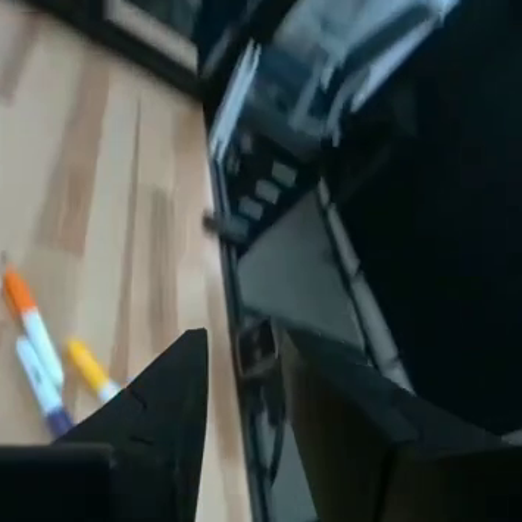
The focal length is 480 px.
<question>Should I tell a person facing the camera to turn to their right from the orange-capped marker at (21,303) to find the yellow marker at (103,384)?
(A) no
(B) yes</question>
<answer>(A) no</answer>
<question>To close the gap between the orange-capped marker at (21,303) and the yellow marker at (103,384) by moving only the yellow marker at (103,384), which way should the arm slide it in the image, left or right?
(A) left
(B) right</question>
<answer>(A) left</answer>
